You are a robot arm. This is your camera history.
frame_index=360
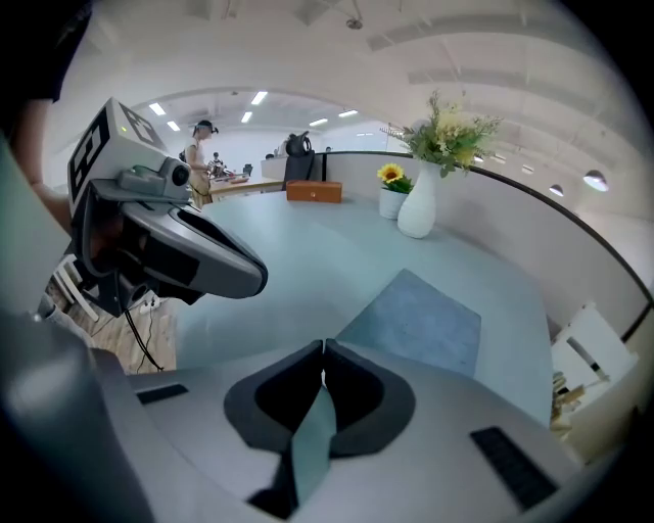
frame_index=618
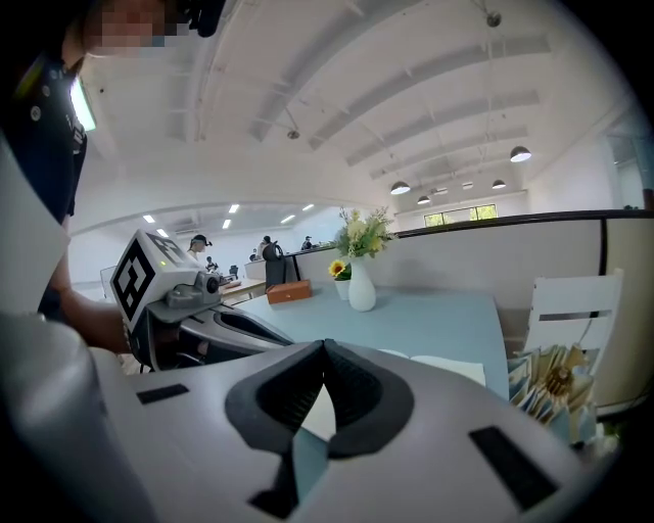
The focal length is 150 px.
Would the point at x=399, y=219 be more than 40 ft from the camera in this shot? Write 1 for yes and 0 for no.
0
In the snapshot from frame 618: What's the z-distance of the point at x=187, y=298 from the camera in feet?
It's roughly 0.4 ft from the lens.
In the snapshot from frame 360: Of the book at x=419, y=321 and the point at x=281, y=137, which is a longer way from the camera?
The point at x=281, y=137 is farther.
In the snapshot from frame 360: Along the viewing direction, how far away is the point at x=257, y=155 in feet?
13.5 ft.
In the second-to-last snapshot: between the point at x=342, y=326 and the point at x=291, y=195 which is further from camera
That's the point at x=291, y=195.
